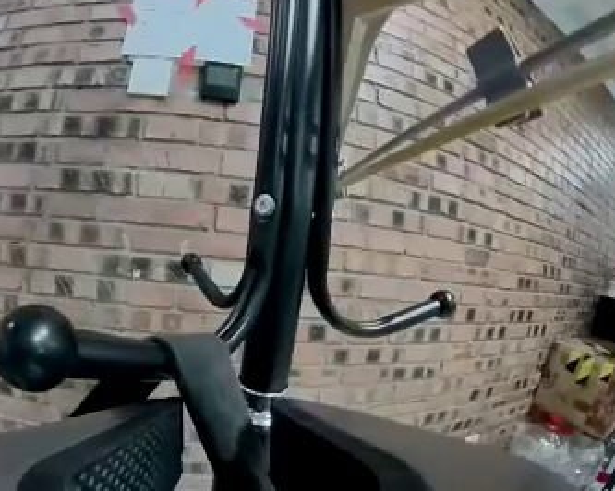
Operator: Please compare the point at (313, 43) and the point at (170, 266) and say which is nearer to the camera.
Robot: point at (313, 43)
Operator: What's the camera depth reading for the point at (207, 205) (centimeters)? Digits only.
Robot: 55.1
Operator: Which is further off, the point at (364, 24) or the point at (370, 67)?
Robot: point at (370, 67)
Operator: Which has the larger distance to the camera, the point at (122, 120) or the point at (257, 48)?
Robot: point at (257, 48)
